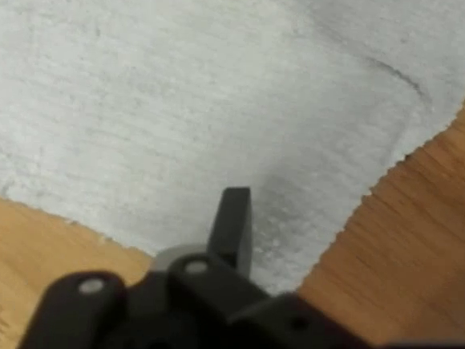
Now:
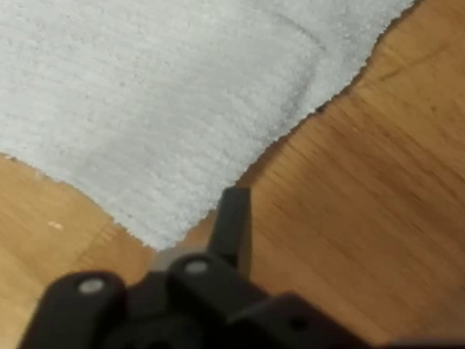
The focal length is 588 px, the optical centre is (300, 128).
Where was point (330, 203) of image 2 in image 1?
[420, 256]
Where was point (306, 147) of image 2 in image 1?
[392, 196]
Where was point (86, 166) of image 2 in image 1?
[157, 228]
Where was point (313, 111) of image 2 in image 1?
[402, 159]
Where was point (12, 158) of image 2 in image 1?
[75, 223]
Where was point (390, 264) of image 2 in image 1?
out of view
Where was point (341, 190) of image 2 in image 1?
[431, 242]
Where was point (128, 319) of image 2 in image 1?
on the gripper
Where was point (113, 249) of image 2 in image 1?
hidden
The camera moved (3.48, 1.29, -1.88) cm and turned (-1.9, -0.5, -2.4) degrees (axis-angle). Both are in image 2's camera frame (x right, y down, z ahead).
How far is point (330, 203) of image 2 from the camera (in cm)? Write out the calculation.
Match in image 1: (420, 256)
Lens distortion: small
Corrected for the turn = (420, 256) rotated by (1.9, 0.5, 2.4) degrees = (419, 241)
Disparity in x = 419 − 330 = 89 px
Pixels from centre = 419 − 300 = 119 px
Depth = (focal length × move right − pixels from centre × move ahead) ÷ disparity = (588 × 3.48 − 119 × (-1.88)) ÷ 89 = (2046.24 − (-223.72)) ÷ 89 = 2269.96 ÷ 89 = 25.5 cm
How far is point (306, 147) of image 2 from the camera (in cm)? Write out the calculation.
Match in image 1: (392, 196)
Lens distortion: small
Corrected for the turn = (392, 196) rotated by (1.9, 0.5, 2.4) degrees = (394, 180)
Disparity in x = 394 − 306 = 88 px
Pixels from centre = 394 − 300 = 94 px
Depth = (focal length × move right − pixels from centre × move ahead) ÷ disparity = (588 × 3.48 − 94 × (-1.88)) ÷ 88 = (2046.24 − (-176.72)) ÷ 88 = 2222.96 ÷ 88 = 25.3 cm
